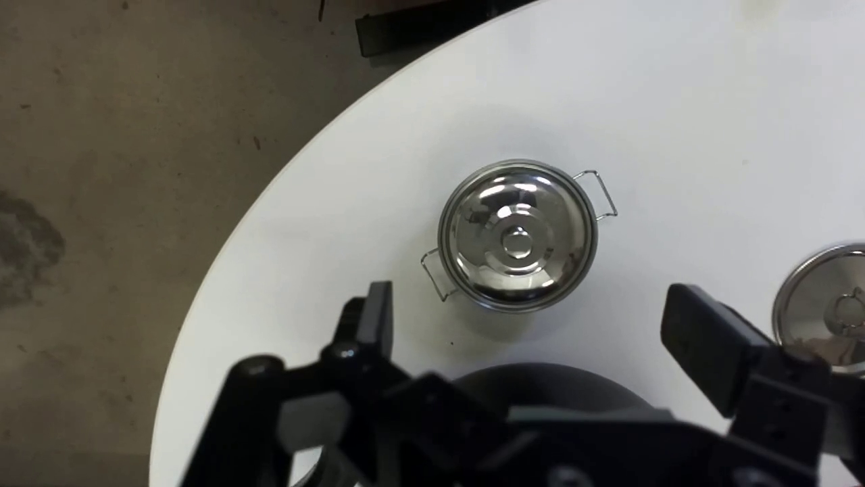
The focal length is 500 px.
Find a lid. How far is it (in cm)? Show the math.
Position in the image: (517, 227)
Edge pixels: (438, 236), (596, 236)
Size in the image = 596 - 438 = 158 px
Actual size ≈ 9.5 cm
Distance = focal length * actual size / size in the image = 500 * 9.5 / 158 = 30.1 cm
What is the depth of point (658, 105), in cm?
33.1
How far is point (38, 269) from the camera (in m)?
1.252
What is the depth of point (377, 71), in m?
1.096
